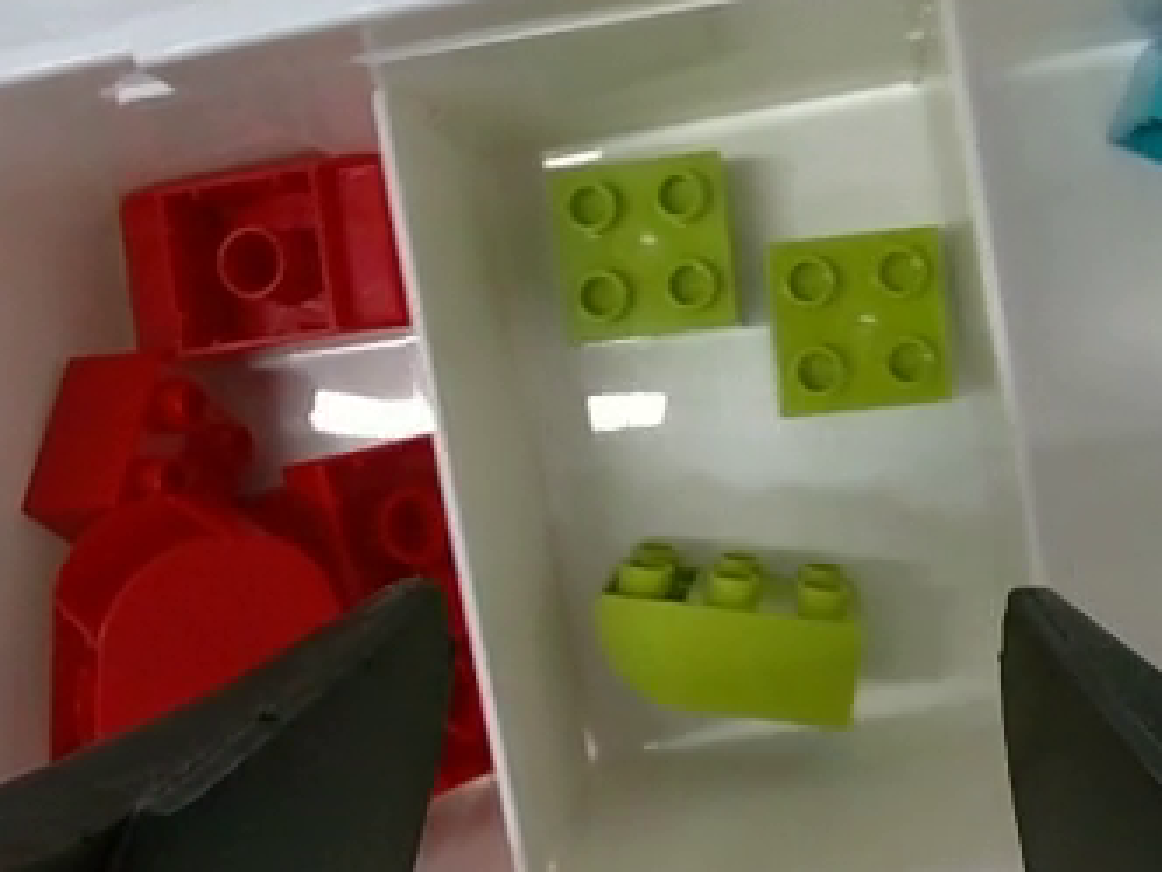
1. Give your best guess for how wide the green brick at (862, 337) is. [millimeters]
30 millimetres
2. What's the minimum gripper opening that fits around the lime green lego at (736, 642), in millimeters?
28 millimetres
3. Estimate the camera's range to the lime green lego at (736, 642). [millimeters]
240 millimetres
4. what depth is the green brick at (862, 337) at
[millimeters]
244 millimetres
5. how far is it the green brick at (862, 337) to the lime green lego at (736, 642)
[millimeters]
58 millimetres
6. Measure longest side of the lime green lego at (736, 642). [millimeters]
46 millimetres
